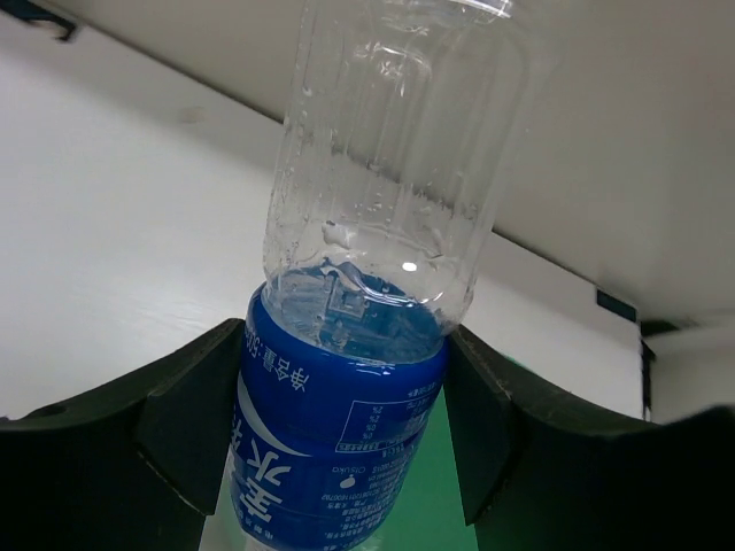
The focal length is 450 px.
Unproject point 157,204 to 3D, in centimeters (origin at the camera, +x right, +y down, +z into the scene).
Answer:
(-22.9, -8.6, 51.2)

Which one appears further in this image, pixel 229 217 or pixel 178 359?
pixel 229 217

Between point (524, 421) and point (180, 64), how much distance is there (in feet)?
2.068

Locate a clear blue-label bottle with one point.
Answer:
(345,402)

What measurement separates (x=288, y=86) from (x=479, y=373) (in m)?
0.537

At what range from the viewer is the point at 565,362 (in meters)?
0.718

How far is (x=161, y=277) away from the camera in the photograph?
0.490 metres

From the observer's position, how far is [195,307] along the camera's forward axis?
49.7 centimetres

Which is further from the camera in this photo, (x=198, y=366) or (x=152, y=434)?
(x=198, y=366)

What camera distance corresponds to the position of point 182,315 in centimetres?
48.9

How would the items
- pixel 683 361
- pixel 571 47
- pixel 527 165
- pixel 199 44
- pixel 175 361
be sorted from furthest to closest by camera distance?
pixel 683 361
pixel 527 165
pixel 199 44
pixel 571 47
pixel 175 361

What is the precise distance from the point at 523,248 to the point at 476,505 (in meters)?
0.698

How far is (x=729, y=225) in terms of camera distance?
57.5 centimetres

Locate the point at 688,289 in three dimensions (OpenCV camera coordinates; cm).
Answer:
(54.4, 1.6, 73.6)

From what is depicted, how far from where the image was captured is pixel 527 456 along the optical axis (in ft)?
0.235

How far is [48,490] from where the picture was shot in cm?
5.8

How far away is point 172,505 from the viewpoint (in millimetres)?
91

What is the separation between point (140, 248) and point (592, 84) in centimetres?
50.2
